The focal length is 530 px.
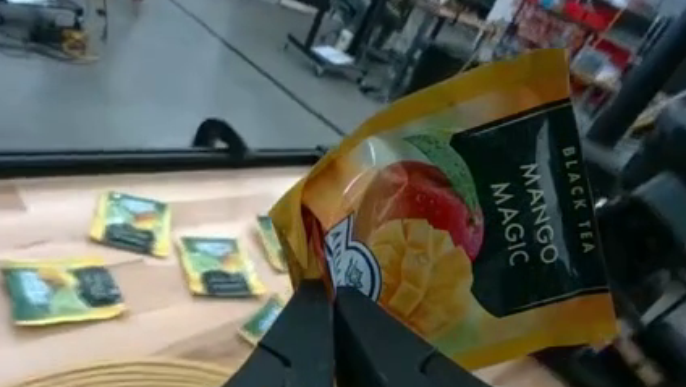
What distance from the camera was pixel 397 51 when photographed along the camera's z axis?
5.176 metres

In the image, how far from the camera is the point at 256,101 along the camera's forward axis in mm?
3475

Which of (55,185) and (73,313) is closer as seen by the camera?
(73,313)

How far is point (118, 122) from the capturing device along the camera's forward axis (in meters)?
2.480

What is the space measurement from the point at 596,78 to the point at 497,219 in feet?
20.959

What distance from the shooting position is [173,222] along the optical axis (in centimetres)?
48.8

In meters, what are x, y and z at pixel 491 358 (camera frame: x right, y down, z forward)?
(0.033, 0.038, 0.121)

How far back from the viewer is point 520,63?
118 mm

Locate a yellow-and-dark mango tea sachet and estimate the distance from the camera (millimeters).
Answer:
(463, 227), 119 millimeters

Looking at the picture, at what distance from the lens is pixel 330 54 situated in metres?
4.739

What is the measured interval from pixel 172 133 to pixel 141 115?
0.195 meters

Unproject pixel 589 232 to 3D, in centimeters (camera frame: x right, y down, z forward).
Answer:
(5.4, 0.9, 12.1)

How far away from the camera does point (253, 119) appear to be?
10.535ft

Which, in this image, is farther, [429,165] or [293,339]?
[429,165]

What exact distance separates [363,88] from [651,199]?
4.478m

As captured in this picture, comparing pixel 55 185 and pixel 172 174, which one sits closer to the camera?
pixel 55 185

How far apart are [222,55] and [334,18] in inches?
58.41

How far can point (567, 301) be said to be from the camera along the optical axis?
12.2 cm
